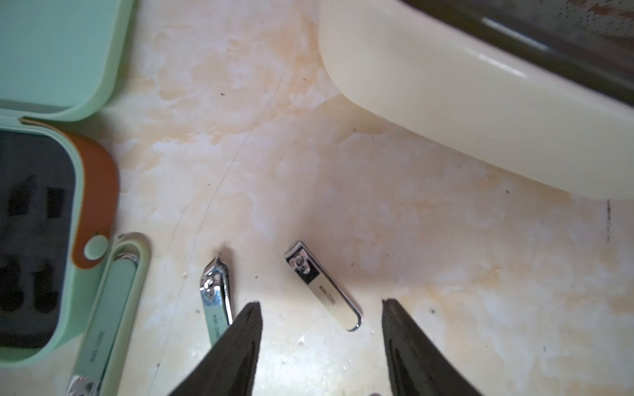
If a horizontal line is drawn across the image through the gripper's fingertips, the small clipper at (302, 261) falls above it.
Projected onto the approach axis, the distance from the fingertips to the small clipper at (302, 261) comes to 3.6 centimetres.
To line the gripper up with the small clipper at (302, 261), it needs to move 0.9 centimetres to the left.
